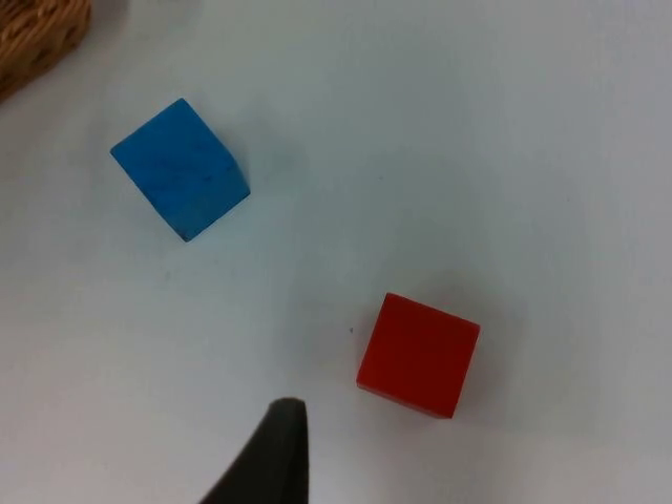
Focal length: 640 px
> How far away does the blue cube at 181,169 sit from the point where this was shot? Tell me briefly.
That's 341 mm.
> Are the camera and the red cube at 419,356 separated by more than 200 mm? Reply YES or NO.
YES
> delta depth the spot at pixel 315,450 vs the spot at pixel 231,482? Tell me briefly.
The gap is 262 mm.
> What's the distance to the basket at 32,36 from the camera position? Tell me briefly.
The depth is 351 mm.
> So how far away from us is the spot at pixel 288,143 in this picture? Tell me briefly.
Roughly 394 mm from the viewpoint.
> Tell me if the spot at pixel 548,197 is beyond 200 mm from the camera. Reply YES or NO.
YES
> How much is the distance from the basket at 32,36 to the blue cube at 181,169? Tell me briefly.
About 111 mm apart.
